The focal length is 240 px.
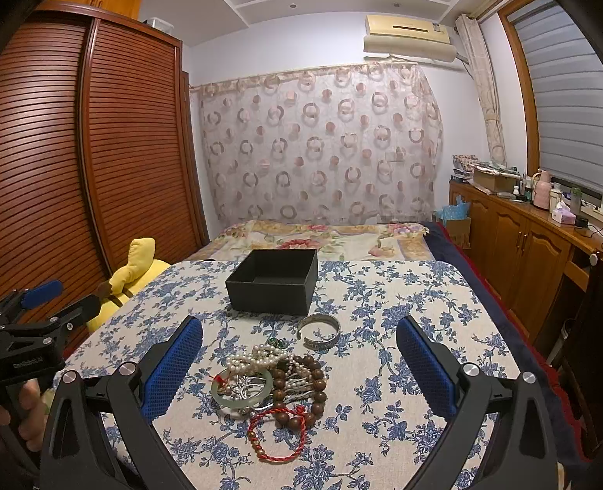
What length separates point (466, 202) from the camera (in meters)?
1.630

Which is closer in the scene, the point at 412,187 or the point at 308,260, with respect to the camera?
the point at 308,260

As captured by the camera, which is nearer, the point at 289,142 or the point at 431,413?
the point at 431,413

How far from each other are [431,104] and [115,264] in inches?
101.13

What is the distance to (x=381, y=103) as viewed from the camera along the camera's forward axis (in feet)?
5.868

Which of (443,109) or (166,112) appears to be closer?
(166,112)

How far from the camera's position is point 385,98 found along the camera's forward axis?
1761 millimetres

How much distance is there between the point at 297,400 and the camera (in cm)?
21.7

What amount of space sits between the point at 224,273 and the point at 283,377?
319 mm

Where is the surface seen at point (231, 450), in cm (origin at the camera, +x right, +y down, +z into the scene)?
(-6.7, 19.7, 15.8)

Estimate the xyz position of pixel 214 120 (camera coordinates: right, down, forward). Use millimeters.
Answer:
(-865, -1244, 2049)

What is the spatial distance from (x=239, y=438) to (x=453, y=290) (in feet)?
1.305

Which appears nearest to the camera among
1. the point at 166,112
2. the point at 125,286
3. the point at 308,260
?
the point at 308,260

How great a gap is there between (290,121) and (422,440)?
2266 mm

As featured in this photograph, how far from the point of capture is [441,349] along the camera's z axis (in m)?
0.074

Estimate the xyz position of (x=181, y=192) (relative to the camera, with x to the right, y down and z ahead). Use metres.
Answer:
(-0.714, -0.318, 1.280)

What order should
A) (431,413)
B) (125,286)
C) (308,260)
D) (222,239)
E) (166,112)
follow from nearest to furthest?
(431,413) < (308,260) < (125,286) < (166,112) < (222,239)

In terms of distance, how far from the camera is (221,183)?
2288mm

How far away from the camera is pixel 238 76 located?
6.147 feet

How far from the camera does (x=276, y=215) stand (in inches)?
91.87

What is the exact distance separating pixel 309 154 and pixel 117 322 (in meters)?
2.032

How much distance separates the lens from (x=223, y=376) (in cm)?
24.0

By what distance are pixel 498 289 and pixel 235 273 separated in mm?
1669
